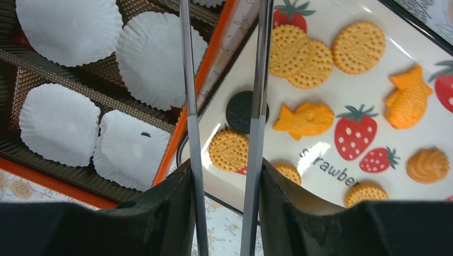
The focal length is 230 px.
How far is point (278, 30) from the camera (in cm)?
21.4
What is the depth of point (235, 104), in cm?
24.1
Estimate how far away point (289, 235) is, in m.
0.059
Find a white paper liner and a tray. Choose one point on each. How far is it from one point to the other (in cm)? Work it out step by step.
White paper liner: pixel (59, 117), depth ≈ 26.4 cm
Tray: pixel (338, 92), depth ≈ 24.5 cm
Offset in the image plane ≈ 31.4 cm
Depth offset = 26.4 − 24.5 = 1.9 cm
Total distance = √(offset in the image plane² + depth offset²) = √(31.4² + 1.9²) = 31.5 cm
